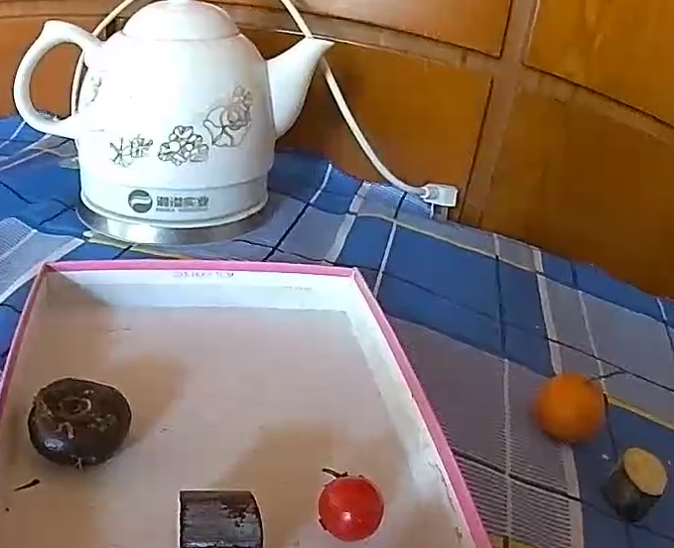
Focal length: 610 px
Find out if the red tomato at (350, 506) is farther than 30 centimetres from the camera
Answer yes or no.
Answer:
no
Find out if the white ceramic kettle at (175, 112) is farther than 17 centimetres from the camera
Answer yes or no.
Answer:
yes
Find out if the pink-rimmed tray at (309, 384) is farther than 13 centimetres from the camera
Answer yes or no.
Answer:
yes
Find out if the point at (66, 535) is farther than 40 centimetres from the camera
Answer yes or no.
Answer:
no
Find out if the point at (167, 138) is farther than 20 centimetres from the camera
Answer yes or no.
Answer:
yes
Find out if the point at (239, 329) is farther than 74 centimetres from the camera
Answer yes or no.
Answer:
no
